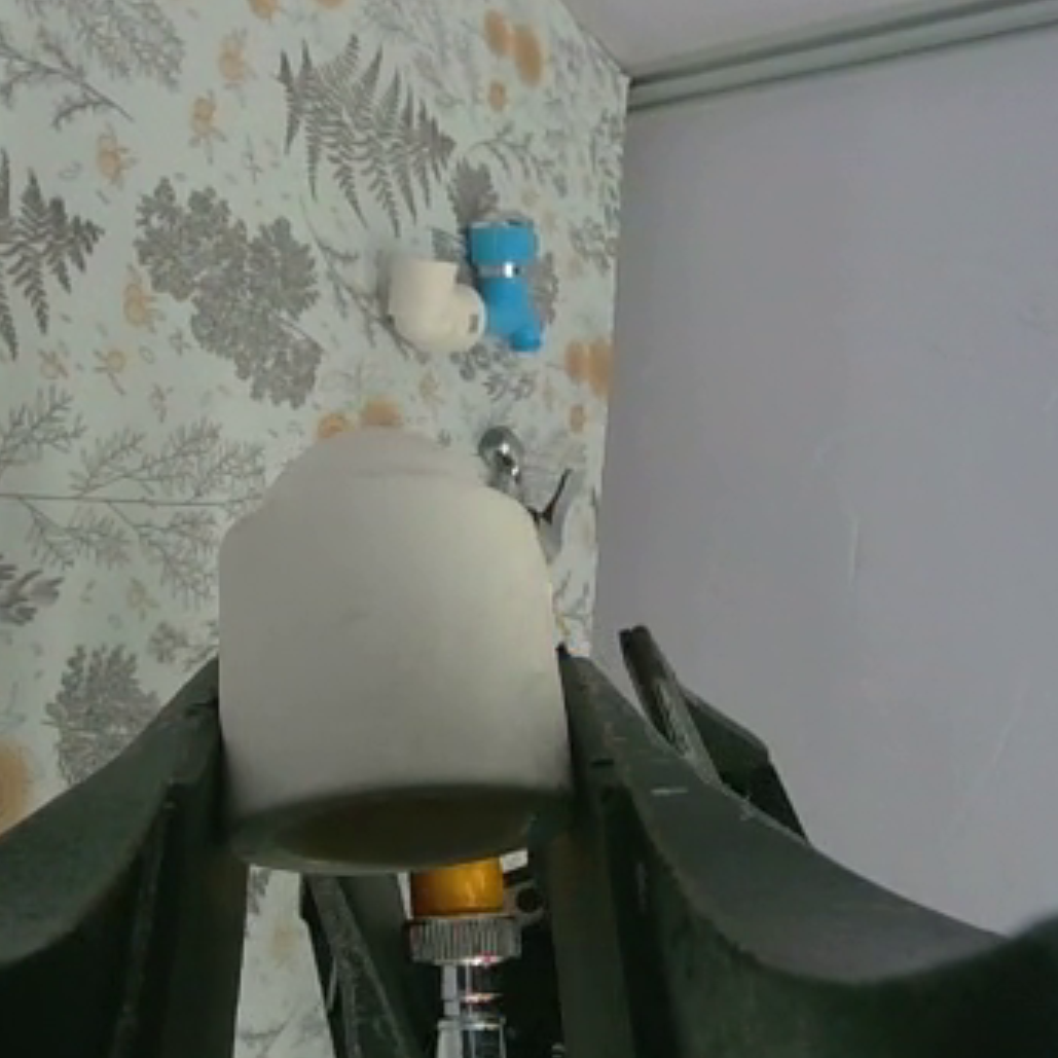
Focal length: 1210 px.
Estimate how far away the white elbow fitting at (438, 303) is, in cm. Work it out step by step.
Physical size ≈ 5.0 cm
Opposite edges: (438, 260), (438, 353)
Size in the image = 353 - 260 = 93 px
Depth = focal length · physical size / size in the image = 1210 · 5.0 / 93 = 65.1 cm
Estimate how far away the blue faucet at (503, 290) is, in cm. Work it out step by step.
Physical size ≈ 7.3 cm
Opposite edges: (501, 217), (506, 343)
Size in the image = √((506 - 501)² + (343 - 217)²) = 126 px
Depth = focal length · physical size / size in the image = 1210 · 7.3 / 126 = 70.1 cm
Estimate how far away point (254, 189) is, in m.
0.560
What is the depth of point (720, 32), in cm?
87.4
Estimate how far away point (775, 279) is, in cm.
87.7
